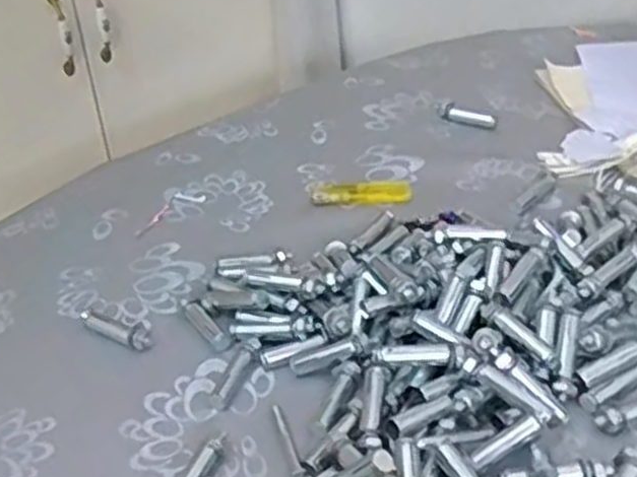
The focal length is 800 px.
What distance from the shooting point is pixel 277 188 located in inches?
25.70

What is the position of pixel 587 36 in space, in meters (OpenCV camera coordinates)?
(0.275, -0.209, 0.843)

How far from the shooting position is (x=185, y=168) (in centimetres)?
68.1

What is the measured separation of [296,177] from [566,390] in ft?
0.94

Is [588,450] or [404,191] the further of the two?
[404,191]

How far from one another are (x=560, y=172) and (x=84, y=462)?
1.363 feet

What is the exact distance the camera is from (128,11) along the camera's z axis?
1234mm

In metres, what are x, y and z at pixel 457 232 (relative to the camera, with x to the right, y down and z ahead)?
(0.092, -0.004, 0.545)

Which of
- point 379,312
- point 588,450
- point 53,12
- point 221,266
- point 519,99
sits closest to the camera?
point 588,450

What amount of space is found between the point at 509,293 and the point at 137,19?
940 mm

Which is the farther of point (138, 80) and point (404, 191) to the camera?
point (138, 80)

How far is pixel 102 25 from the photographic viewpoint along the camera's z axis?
120.7cm

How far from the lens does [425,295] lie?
511 mm

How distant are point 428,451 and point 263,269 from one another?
0.604ft

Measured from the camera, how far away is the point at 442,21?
1.37 m

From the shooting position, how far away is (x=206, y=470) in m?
0.43

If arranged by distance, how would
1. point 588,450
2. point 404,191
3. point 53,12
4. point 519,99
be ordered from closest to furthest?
point 588,450, point 404,191, point 519,99, point 53,12

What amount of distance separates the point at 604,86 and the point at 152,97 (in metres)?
0.84

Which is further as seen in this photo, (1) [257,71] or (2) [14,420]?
(1) [257,71]

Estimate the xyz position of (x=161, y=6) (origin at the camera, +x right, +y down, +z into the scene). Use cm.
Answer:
(-25.7, -37.8, 127.6)

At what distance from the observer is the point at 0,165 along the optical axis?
1.27m

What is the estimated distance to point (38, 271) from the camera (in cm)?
57.7

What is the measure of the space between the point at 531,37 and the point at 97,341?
0.55 meters
